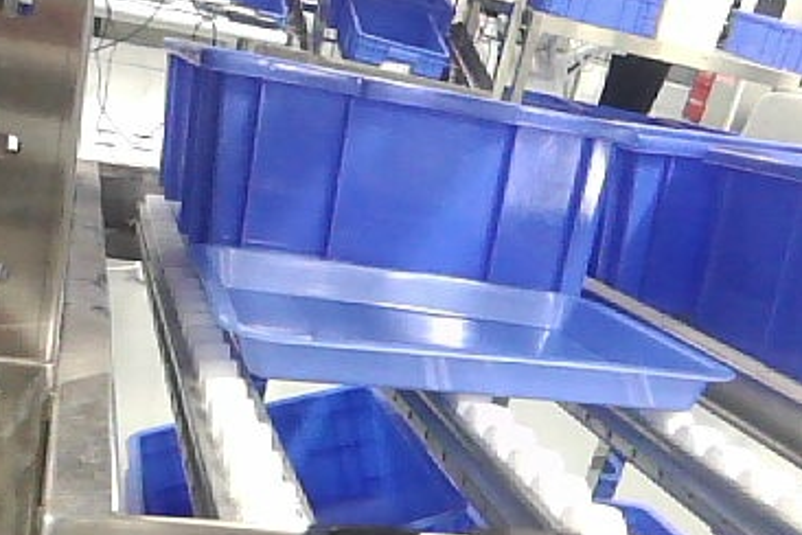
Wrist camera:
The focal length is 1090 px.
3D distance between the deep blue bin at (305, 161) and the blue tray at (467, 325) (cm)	18.0
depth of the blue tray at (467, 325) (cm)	85.8
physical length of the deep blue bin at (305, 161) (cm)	34.0
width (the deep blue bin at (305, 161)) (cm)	14.4
